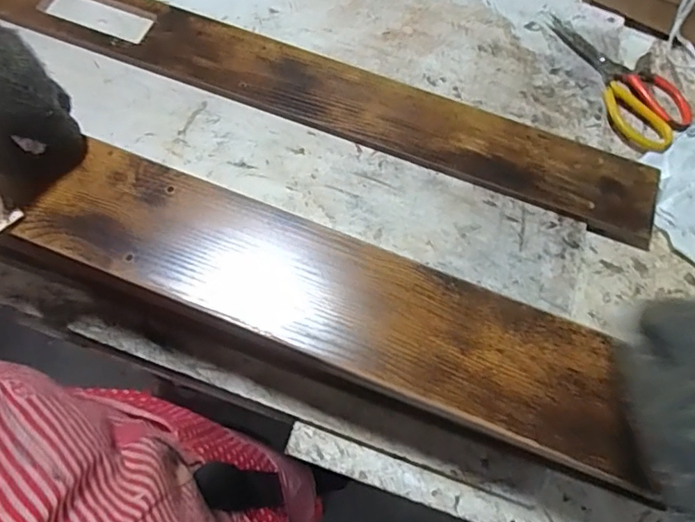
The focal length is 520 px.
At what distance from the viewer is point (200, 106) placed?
55.0 centimetres

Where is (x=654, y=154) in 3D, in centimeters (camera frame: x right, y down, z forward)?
(34.1, -11.9, 56.4)

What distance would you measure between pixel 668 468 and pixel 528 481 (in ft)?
0.789

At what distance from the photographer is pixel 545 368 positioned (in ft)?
1.108

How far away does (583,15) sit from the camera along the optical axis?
2.037ft

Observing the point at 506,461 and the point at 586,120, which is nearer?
the point at 506,461

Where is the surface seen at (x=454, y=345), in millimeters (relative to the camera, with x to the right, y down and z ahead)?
(70, 54, 340)

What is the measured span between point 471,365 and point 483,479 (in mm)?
158

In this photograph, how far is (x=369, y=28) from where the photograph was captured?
0.594 metres

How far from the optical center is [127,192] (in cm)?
36.6

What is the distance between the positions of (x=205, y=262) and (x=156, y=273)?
1.25 inches

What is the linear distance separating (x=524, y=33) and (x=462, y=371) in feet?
1.510

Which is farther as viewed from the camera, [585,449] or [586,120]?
[586,120]

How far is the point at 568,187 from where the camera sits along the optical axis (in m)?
0.526

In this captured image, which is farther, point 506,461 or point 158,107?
point 158,107

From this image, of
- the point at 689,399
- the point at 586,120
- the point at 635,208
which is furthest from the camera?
the point at 586,120

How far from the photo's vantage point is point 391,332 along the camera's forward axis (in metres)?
0.342

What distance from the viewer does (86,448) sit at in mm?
256

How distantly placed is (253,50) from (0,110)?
0.316 meters

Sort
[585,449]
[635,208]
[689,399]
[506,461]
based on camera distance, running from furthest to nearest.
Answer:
1. [635,208]
2. [506,461]
3. [585,449]
4. [689,399]

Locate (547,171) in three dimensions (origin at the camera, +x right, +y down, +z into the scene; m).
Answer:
(0.207, -0.094, 0.530)

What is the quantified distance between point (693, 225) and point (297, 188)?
416mm

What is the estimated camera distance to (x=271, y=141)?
540mm
